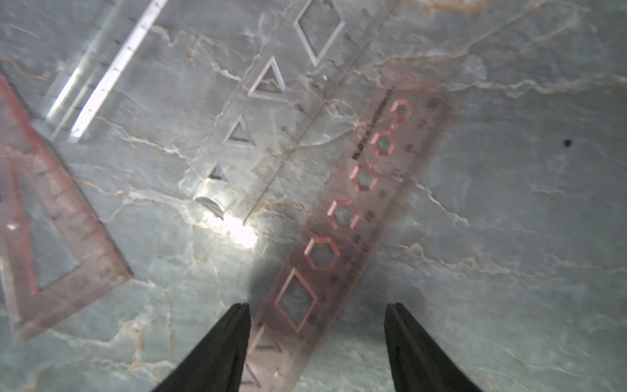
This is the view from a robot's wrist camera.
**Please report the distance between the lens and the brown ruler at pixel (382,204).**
0.094 m

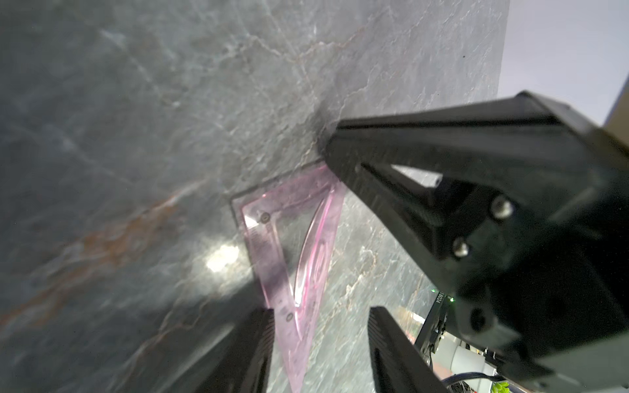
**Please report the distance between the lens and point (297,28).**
0.082 m

